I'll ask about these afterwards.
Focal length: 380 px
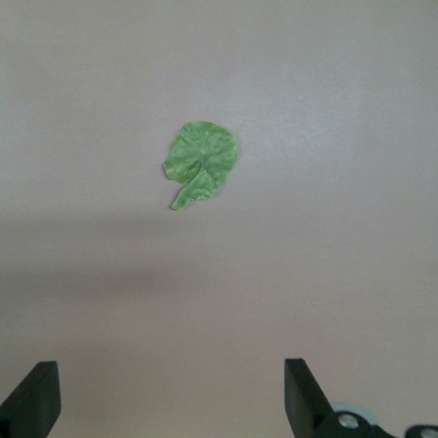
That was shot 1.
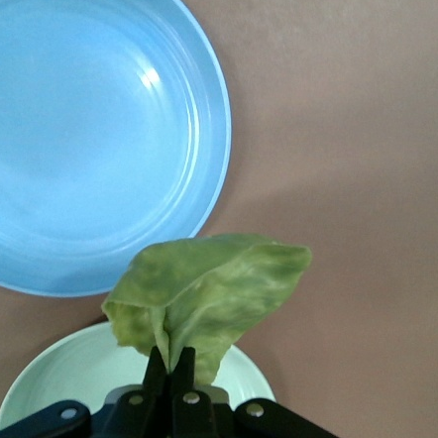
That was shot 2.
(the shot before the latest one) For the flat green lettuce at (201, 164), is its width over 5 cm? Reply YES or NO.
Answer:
YES
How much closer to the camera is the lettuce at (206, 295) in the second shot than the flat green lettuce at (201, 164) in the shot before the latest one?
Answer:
44.9 cm
